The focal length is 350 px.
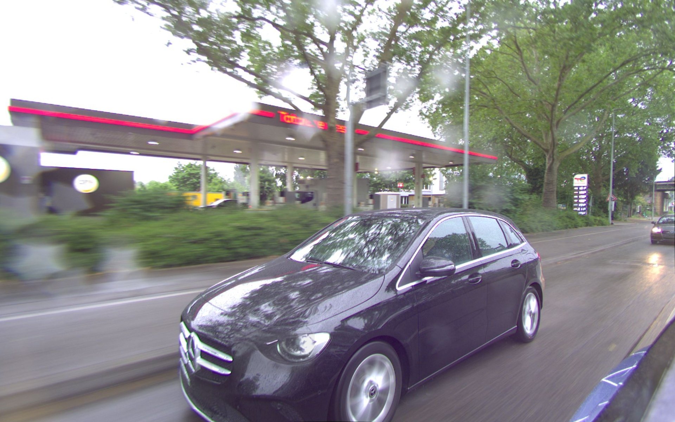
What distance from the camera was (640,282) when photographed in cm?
733

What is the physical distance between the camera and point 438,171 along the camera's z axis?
254ft

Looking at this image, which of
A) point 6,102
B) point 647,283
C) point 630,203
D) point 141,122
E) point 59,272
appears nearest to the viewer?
point 59,272

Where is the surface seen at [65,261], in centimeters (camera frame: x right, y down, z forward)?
(-478, 94, 624)

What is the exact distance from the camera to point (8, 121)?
1564 cm

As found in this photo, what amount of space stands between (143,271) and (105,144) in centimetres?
2071

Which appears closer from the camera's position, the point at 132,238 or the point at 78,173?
the point at 132,238

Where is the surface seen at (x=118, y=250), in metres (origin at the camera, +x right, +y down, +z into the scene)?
(-4.83, 0.94, 7.86)

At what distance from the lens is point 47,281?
5.86m

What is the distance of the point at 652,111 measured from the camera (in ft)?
122

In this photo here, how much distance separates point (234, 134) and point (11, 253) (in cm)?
1430

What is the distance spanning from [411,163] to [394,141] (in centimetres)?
1272

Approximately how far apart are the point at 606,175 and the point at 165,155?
53.3 m

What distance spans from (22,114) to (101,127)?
292cm

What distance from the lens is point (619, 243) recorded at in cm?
1548

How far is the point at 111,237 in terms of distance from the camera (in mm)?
7200

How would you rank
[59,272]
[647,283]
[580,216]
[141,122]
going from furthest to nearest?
1. [580,216]
2. [141,122]
3. [647,283]
4. [59,272]

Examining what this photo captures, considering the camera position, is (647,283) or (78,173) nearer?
(647,283)

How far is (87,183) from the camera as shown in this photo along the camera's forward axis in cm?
2575

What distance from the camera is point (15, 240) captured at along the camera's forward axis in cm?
598

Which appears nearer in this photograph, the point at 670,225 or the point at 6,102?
the point at 6,102

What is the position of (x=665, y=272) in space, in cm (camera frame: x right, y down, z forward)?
(812, 153, 851)

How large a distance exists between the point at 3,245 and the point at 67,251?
0.87 meters
